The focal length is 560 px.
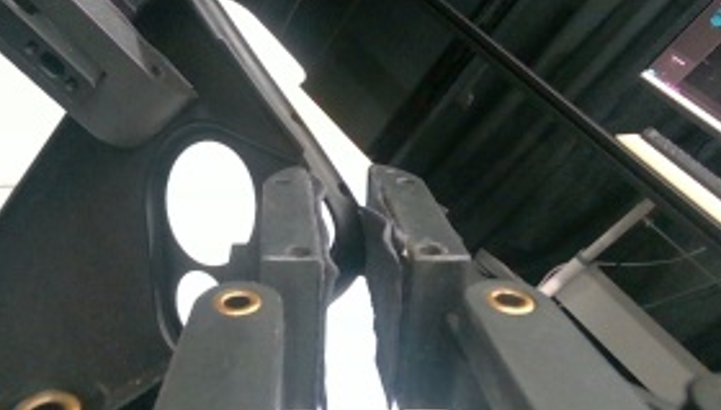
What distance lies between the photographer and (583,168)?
79.69 inches

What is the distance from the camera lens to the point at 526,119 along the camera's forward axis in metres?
2.070

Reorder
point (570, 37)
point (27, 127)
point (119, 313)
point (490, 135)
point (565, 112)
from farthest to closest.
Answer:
point (490, 135)
point (570, 37)
point (565, 112)
point (27, 127)
point (119, 313)

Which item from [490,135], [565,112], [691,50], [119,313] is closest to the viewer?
[119,313]

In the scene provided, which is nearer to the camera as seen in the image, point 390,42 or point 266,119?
point 266,119

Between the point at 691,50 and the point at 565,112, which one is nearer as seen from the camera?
the point at 565,112

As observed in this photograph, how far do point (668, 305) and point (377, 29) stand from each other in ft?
4.020

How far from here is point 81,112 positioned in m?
0.094

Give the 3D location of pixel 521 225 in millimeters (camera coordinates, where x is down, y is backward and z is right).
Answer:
(73, -2171, 586)

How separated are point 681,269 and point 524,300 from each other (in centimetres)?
196.9

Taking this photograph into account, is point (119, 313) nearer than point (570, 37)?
Yes

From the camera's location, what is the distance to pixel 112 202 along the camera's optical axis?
0.106 metres

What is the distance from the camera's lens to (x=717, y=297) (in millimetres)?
1785

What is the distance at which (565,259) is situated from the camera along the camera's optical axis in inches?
83.64

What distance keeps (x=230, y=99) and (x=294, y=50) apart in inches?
62.26

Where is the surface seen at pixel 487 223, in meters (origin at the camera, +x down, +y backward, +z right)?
(0.066, -2.226, 0.478)

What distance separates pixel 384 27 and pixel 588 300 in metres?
0.975

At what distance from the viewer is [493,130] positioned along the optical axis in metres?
2.129

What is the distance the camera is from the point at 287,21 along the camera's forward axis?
1.584 m

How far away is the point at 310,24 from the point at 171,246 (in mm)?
1556

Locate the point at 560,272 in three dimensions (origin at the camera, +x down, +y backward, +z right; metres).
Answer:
(0.189, -1.699, 0.564)

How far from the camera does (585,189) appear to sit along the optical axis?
80.09 inches

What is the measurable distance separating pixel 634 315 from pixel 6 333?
69.35 inches
